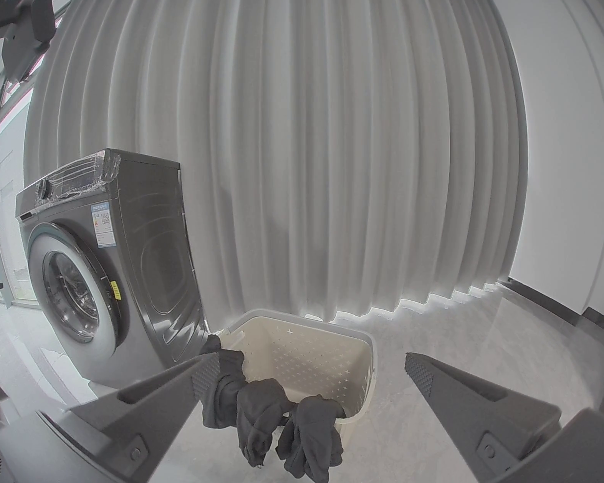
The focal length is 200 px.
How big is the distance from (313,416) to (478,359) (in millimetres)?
907

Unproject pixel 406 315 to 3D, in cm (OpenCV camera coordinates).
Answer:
(61.3, 42.9, 103.2)

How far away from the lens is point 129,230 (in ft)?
1.42

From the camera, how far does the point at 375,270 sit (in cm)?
98.2

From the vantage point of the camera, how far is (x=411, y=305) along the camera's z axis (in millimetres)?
1121

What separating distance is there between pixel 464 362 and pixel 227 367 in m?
0.95

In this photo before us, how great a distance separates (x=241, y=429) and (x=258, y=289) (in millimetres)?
702

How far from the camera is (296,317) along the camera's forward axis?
53.8cm

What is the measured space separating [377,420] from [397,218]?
86.5 cm

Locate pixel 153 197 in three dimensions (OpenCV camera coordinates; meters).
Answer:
(-0.474, -0.144, 0.552)

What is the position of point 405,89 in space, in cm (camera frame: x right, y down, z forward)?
(48.0, -73.7, 75.1)

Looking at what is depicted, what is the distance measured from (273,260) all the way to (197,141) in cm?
63.1

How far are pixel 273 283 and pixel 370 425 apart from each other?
2.426 ft

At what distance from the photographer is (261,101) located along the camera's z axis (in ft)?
2.52

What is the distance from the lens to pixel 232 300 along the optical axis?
0.97 metres

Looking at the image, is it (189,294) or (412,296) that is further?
(412,296)

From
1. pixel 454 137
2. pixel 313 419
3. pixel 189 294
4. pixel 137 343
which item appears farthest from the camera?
pixel 454 137

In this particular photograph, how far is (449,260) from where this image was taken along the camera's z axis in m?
1.04

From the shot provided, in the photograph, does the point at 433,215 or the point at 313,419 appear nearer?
the point at 313,419

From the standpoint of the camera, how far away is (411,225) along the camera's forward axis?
91.9 cm

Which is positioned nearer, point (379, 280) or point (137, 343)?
point (137, 343)

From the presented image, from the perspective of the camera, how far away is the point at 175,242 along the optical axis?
68.8cm

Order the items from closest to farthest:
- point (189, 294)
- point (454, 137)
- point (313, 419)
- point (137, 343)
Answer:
point (313, 419) < point (137, 343) < point (189, 294) < point (454, 137)
